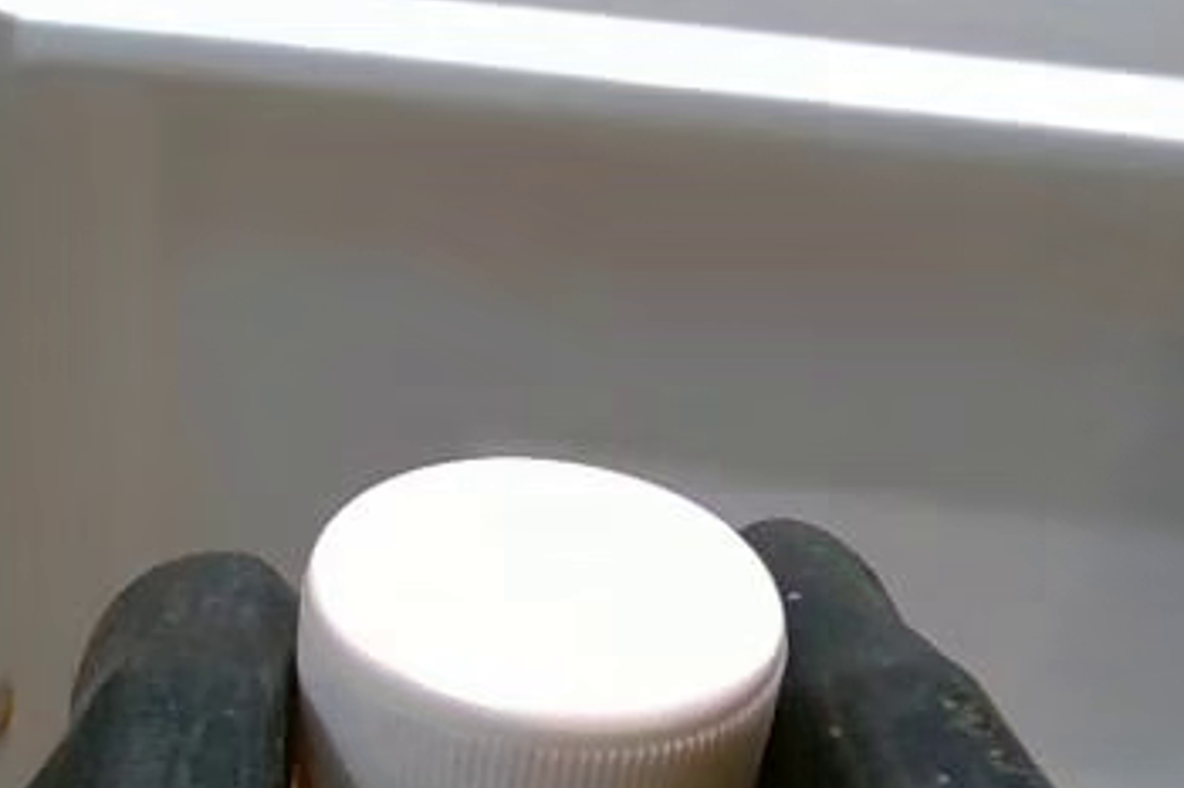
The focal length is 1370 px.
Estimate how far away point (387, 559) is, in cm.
8.0
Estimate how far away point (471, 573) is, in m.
0.079
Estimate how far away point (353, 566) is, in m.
0.079
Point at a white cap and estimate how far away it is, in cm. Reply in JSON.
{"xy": [542, 647], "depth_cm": 7.4}
